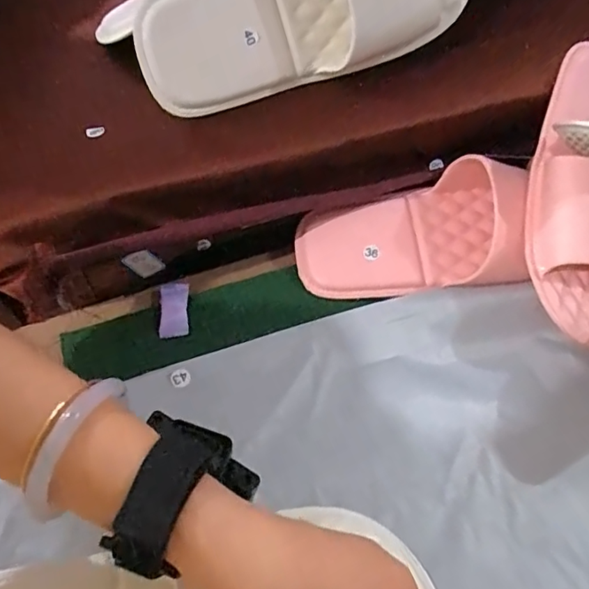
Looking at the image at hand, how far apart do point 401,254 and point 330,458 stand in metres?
0.161

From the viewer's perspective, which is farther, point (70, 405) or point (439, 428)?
point (439, 428)

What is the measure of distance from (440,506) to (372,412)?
65mm

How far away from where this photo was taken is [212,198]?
1.168 feet

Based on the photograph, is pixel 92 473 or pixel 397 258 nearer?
pixel 92 473

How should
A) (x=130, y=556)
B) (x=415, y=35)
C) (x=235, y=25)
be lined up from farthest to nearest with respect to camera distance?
(x=415, y=35) → (x=235, y=25) → (x=130, y=556)

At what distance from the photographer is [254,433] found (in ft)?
1.167

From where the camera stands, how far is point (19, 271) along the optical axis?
0.320 m

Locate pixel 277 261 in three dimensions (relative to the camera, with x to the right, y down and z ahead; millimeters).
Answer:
(-14, -29, 437)

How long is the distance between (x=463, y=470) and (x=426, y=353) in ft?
0.251

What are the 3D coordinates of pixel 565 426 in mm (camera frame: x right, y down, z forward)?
(172, 83, 359)

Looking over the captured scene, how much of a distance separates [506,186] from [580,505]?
20.9 centimetres

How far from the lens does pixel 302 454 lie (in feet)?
1.154

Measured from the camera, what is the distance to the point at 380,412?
36.0 cm

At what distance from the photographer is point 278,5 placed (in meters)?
0.365

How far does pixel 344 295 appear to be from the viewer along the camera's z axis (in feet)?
1.340

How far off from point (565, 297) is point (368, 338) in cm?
13.2

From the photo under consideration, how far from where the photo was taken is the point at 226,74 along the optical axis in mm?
358

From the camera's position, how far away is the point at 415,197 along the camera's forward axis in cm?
42.4

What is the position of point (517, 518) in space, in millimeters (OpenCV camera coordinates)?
(130, 131, 334)

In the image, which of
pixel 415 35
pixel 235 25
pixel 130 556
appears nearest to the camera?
pixel 130 556

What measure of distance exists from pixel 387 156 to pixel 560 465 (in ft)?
0.769

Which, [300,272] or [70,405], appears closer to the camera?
[70,405]
